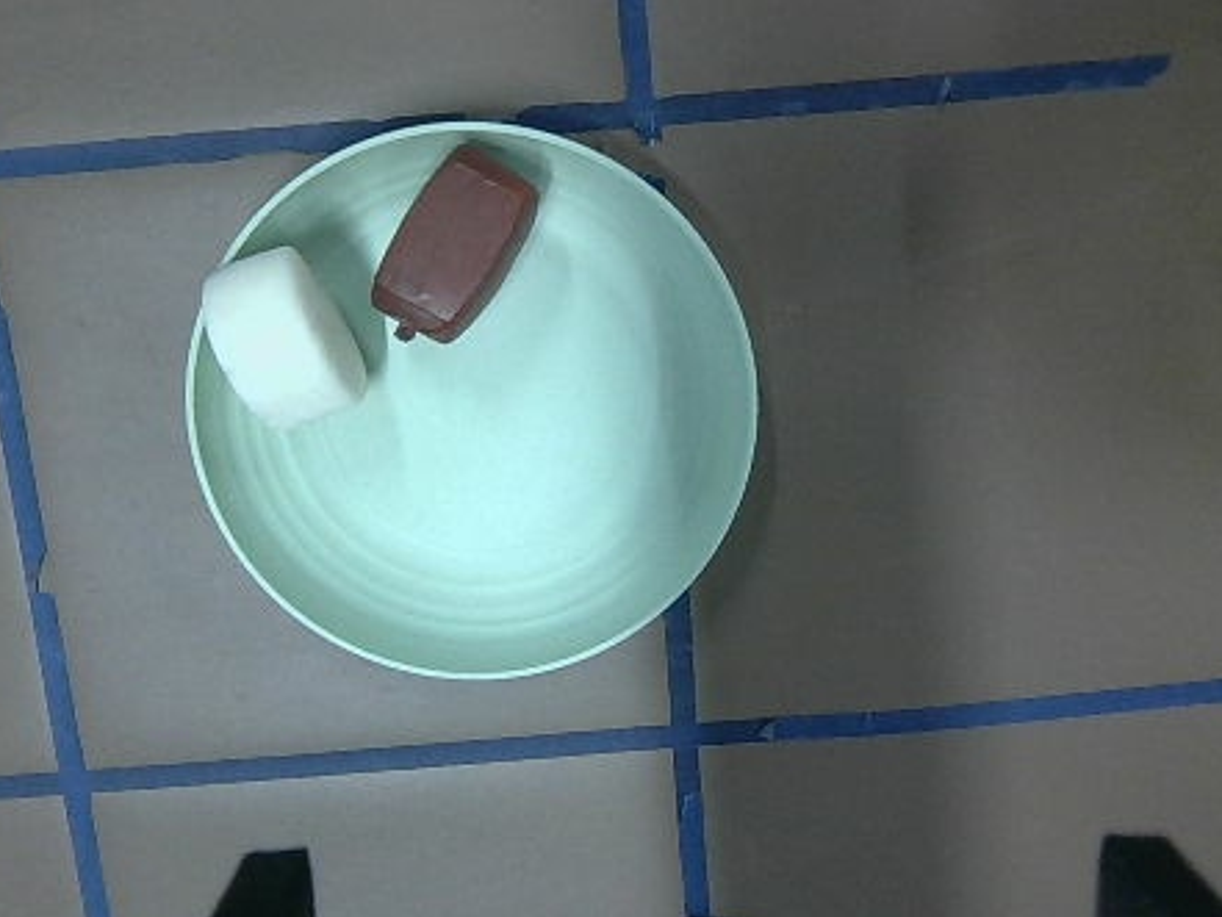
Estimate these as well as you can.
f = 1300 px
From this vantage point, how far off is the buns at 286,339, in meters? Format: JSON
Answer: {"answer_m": 0.416}
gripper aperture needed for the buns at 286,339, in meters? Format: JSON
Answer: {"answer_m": 0.042}
